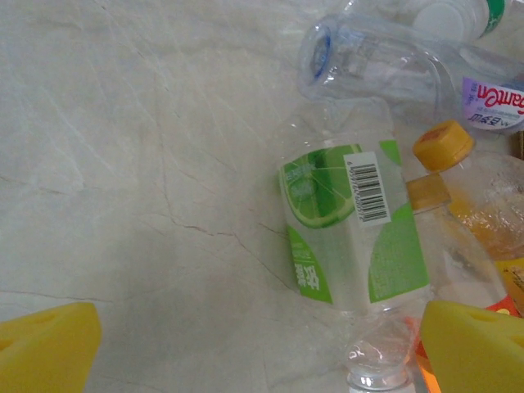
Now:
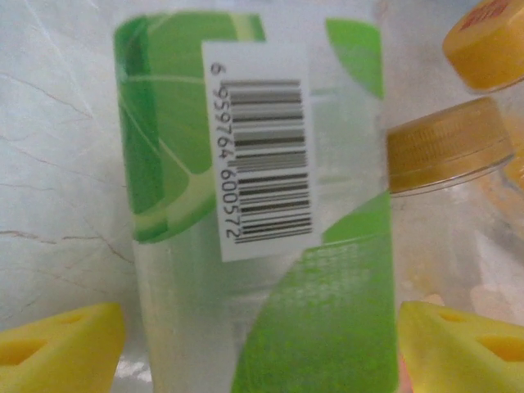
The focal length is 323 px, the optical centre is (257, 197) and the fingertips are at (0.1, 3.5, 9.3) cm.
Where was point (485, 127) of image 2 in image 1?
[437, 186]
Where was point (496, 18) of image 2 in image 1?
[435, 139]
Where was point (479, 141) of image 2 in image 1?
[435, 192]
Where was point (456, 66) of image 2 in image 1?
[419, 158]
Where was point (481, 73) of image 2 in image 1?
[431, 163]
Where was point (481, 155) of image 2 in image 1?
[436, 198]
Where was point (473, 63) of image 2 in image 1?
[427, 158]
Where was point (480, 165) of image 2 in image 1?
[436, 202]
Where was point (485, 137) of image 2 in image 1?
[438, 191]
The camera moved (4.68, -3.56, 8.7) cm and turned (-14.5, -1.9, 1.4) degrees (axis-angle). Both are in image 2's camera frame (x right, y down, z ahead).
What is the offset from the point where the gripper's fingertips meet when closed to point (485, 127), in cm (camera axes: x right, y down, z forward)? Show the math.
Match in image 1: (437, 186)
Lens distortion: small
Corrected for the turn = (437, 186) rotated by (14.5, 1.9, -1.4) degrees = (458, 96)
Shift in y = 96 − 127 = -31 px
Pixels from centre = 96 − 197 = -101 px
Depth = (focal length × move down − pixels from centre × move ahead) / shift = (323 × (-3.56) − (-101) × 8.7) / (-31) = (-1149.88 − (-878.7)) / (-31) = -271.18 / (-31) = 8.7 cm
Right of the camera = (x − centre x) × depth / focal length = (485 − 257) × 8.7 / 323 = 6.1 cm
Down from the camera = (y − centre y) × depth / focal length = (127 − 197) × 8.7 / 323 = -1.9 cm
Offset = (right, down, depth) − fingertips = (6.1, -1.9, 8.7) − (0.1, 3.5, 9.3) = (6.0, -5.4, -0.6) cm
If I closed now, would that point be between the fingertips? no
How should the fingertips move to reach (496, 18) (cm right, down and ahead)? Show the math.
Match in image 1: (435, 139)
Lens distortion: small
Corrected for the turn = (435, 139) rotated by (14.5, 1.9, -1.4) degrees = (463, 41)
Shift in x = 463 − 496 = -33 px
Pixels from centre = 463 − 257 = 206 px
Depth = (focal length × move right − pixels from centre × move ahead) / shift = (323 × 4.68 − 206 × 8.7) / (-33) = (1511.64 − 1792.2) / (-33) = -280.56 / (-33) = 8.5 cm
Right of the camera ≈ 6.4 cm
Down from the camera ≈ -4.8 cm
Offset = (right, down, depth) − fingertips = (6.4, -4.8, 8.5) − (0.1, 3.5, 9.3) = (6.3, -8.3, -0.8) cm
If I closed now, would that point be between the fingertips? no
